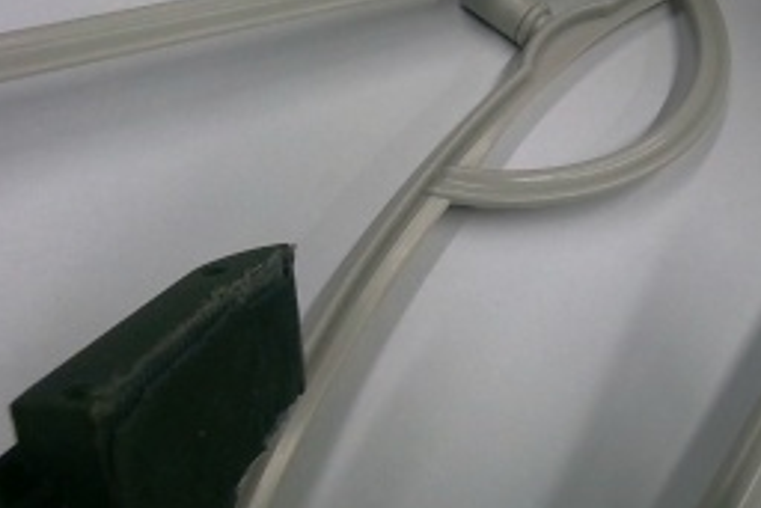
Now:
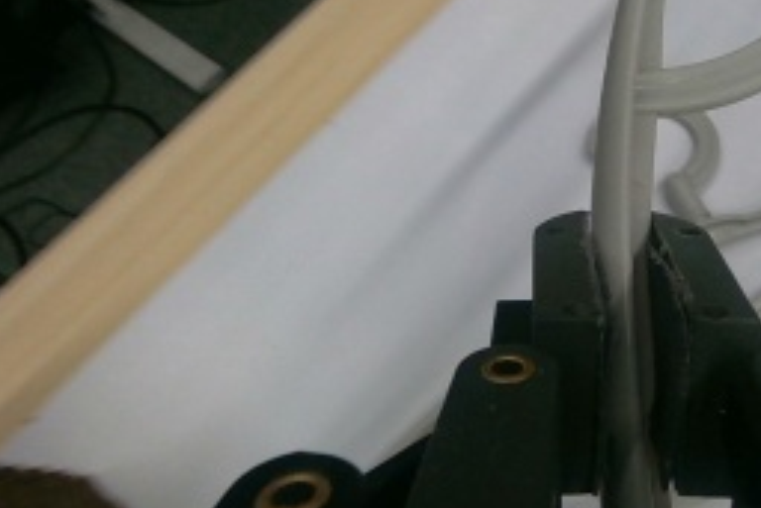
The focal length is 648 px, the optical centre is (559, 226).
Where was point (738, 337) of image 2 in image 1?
on the gripper
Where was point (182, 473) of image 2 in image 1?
out of view
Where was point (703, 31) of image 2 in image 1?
out of view
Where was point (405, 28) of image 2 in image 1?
out of view
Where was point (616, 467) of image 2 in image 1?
on the gripper
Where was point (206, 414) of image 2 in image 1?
out of view
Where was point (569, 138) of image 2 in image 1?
out of view
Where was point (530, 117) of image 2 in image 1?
out of view
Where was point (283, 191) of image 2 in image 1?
out of view
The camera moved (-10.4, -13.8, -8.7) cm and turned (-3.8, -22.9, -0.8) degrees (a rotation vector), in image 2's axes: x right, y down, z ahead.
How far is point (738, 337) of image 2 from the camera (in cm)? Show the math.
Match in image 1: it moves with the camera, so can't triangulate
Depth by eye ~ 7.0 cm
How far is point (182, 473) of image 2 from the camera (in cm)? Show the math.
Match in image 1: out of view, so can't triangulate
Depth by eye ~ 28.7 cm
